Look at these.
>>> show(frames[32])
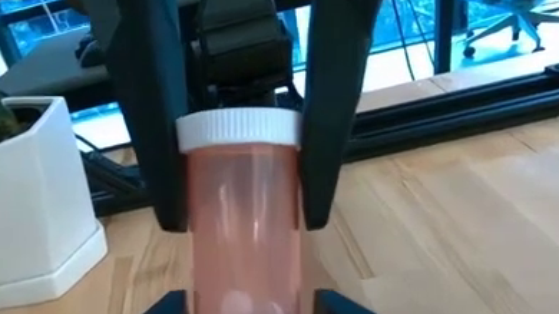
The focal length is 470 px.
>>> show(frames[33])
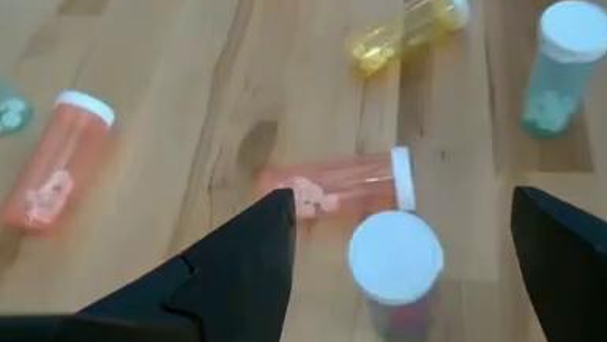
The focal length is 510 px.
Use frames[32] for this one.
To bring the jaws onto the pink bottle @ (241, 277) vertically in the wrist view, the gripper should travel 13 mm up.
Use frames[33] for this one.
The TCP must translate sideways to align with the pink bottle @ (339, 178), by 21 mm left.
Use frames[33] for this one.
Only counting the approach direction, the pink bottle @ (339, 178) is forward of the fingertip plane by 99 mm.
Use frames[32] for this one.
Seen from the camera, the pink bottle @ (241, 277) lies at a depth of 95 mm.
